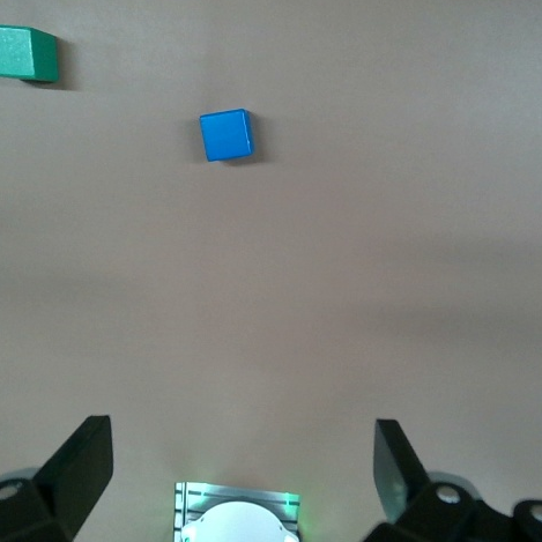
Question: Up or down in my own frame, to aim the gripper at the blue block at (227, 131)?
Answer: Go up.

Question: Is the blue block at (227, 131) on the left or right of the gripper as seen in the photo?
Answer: Left, no doubt.

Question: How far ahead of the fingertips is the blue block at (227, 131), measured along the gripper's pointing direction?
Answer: Approx. 336 millimeters.

